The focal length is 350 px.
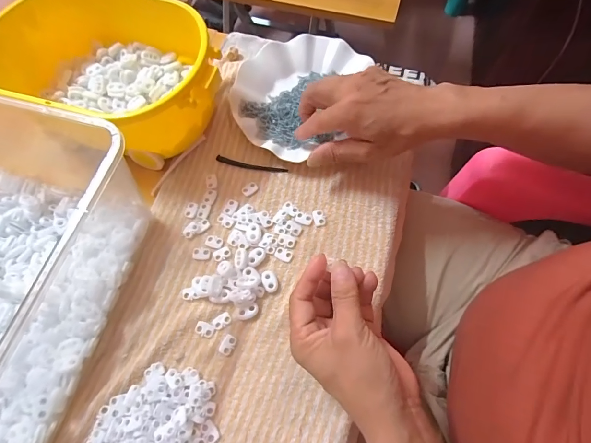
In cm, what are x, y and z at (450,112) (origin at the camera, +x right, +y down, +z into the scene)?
(14.6, -10.3, 33.2)

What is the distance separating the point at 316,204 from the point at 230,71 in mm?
224

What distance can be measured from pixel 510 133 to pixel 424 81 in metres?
0.169

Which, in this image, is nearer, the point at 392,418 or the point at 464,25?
the point at 392,418

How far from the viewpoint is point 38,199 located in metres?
0.380

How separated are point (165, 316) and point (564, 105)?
426mm

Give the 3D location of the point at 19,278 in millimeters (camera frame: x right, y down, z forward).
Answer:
(-273, 57, 347)

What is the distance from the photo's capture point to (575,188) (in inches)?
15.41

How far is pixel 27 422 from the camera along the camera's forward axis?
0.299 meters

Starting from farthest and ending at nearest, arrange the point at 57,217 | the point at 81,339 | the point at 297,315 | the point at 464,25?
the point at 464,25 > the point at 57,217 > the point at 81,339 > the point at 297,315

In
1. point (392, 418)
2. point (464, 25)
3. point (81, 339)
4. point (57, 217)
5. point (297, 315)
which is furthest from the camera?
point (464, 25)

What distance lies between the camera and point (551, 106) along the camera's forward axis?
0.321 meters

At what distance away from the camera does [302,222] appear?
386 millimetres

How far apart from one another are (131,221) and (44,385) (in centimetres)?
16.3

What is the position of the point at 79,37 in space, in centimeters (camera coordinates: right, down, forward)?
(-26.5, -22.6, 43.0)

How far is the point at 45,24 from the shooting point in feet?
1.333

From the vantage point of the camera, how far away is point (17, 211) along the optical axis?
373 millimetres

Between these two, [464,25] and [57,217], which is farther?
[464,25]

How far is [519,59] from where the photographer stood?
0.728m

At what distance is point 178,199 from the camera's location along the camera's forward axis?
1.320ft

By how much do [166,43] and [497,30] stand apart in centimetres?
66.3

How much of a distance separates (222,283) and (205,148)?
171mm

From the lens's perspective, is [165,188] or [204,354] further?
[165,188]
